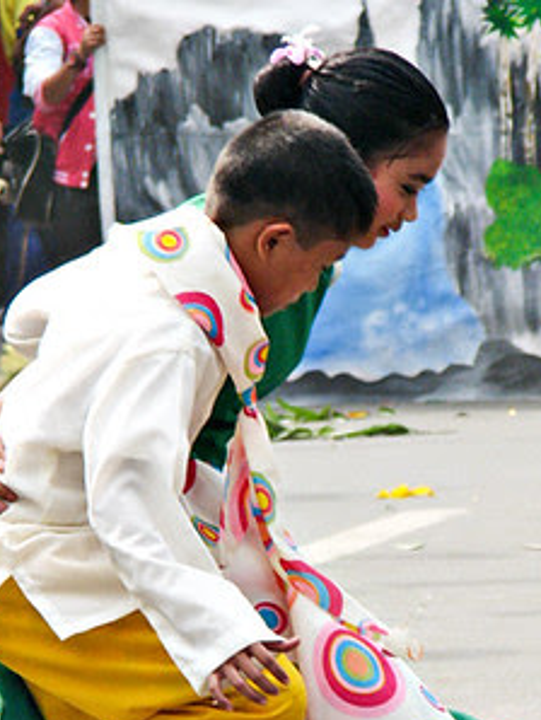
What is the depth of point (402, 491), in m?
16.845
